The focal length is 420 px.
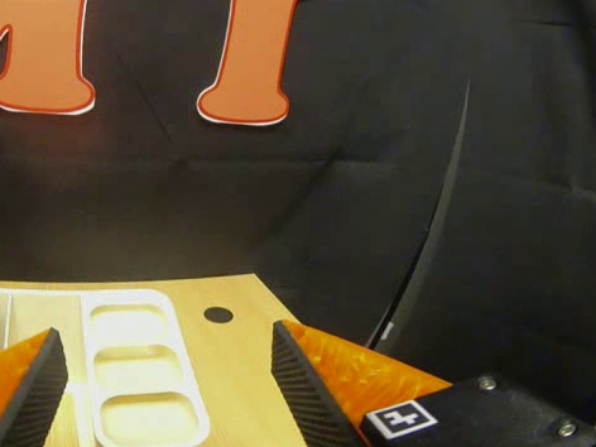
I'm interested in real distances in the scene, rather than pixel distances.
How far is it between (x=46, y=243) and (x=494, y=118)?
94.9cm

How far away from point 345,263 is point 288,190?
0.298 metres

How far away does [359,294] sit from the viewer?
102.9 cm

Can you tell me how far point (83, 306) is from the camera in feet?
1.260

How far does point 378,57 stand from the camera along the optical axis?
70.9 cm

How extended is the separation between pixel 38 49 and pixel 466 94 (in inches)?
35.56

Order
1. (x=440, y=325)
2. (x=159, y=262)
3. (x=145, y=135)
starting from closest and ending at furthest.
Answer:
(x=145, y=135) < (x=159, y=262) < (x=440, y=325)

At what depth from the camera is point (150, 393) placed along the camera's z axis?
32.9cm

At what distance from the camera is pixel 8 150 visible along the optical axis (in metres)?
0.454

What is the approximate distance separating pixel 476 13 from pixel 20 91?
972 millimetres

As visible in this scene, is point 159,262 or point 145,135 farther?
point 159,262

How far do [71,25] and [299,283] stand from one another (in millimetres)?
762

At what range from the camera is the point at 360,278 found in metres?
1.015

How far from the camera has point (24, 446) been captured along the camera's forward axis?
0.257 feet

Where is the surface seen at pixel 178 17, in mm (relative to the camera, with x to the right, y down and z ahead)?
(-147, -320, 471)

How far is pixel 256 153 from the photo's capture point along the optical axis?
0.678m

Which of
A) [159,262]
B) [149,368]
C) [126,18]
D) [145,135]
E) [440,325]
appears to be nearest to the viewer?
[149,368]

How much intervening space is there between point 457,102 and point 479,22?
230 mm

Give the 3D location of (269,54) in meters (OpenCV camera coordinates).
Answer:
(-0.031, -0.290, 0.576)

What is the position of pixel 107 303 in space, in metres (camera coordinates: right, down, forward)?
(-0.198, 0.106, 0.401)

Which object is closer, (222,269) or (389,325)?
(222,269)

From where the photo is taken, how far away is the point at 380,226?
0.945 meters

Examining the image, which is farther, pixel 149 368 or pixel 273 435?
pixel 273 435
